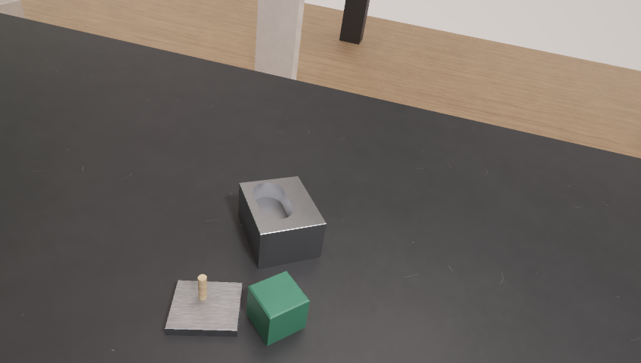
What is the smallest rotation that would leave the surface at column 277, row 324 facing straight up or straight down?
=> 90 degrees
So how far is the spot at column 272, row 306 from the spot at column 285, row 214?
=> 0.138 m
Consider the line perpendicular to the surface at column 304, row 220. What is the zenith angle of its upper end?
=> 0 degrees
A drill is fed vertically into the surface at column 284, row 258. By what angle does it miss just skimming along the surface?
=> 0 degrees
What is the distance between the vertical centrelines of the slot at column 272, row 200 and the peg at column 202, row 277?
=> 0.118 m
